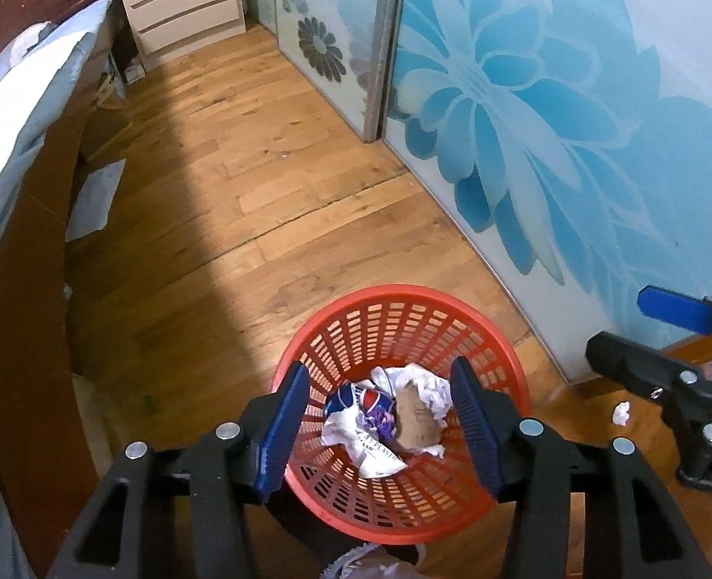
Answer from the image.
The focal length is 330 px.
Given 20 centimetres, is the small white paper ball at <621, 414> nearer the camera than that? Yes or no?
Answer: no
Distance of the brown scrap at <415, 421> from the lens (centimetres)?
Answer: about 44.3 centimetres
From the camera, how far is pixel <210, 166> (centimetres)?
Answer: about 74.3 centimetres
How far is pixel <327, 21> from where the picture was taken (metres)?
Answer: about 0.624 metres
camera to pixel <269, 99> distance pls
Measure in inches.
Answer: about 34.0 inches
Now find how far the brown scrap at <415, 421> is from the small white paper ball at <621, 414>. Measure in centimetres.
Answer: about 46.9 centimetres
